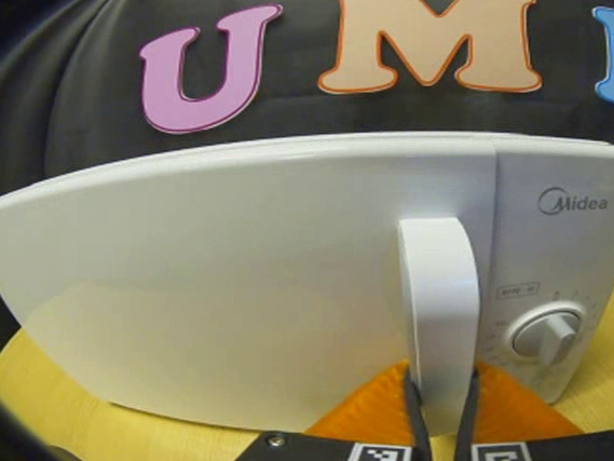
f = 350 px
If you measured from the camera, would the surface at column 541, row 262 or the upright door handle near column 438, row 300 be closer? upright door handle near column 438, row 300
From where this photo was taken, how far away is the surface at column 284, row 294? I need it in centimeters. 13.6
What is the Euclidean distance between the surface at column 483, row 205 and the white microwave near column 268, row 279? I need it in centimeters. 8.7
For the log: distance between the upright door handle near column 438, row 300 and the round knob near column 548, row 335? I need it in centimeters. 8.1
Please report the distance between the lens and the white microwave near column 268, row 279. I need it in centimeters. 13.4
